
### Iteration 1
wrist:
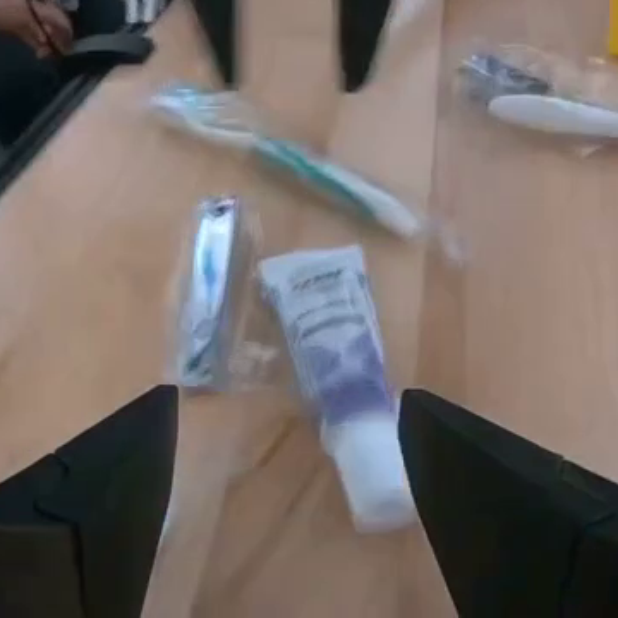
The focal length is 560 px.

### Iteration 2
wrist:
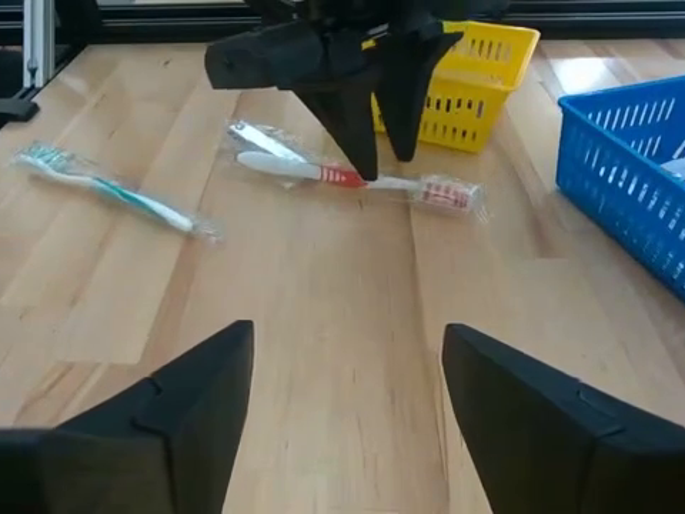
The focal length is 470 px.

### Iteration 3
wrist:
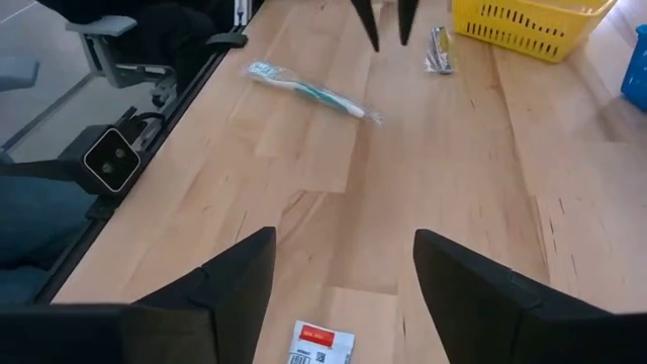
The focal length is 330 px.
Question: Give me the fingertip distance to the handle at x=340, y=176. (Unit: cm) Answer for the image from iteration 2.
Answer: 21.4 centimetres

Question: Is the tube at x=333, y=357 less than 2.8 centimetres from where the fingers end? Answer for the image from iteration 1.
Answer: No

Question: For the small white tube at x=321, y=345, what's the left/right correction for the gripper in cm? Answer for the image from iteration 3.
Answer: Left by 1.0 centimetres

